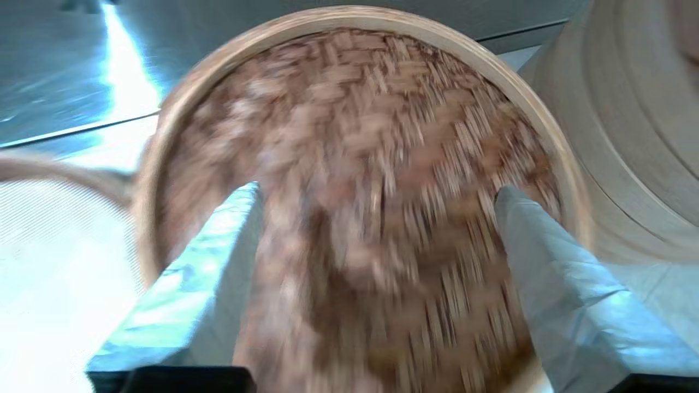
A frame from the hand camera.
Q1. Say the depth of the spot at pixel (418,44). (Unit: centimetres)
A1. I'd say 25.7 cm.

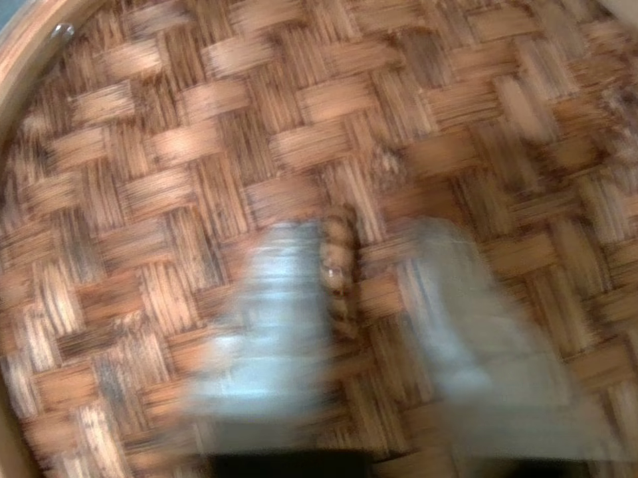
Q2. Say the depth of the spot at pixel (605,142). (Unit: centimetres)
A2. I'd say 13.6 cm.

